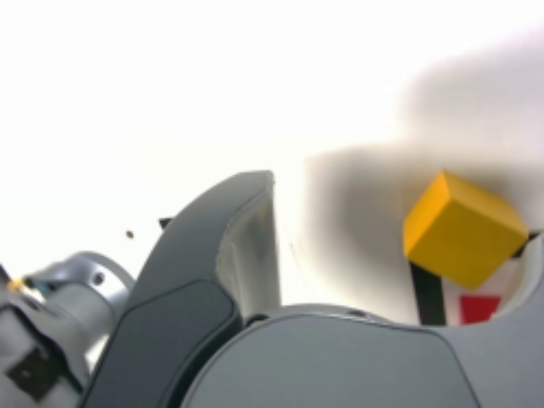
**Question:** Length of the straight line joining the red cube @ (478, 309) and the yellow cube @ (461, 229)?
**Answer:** 9.2 centimetres

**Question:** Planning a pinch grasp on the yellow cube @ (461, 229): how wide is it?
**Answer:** 5.3 centimetres

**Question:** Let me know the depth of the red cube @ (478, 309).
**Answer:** 21.7 centimetres

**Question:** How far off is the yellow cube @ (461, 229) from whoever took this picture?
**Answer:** 15.9 centimetres

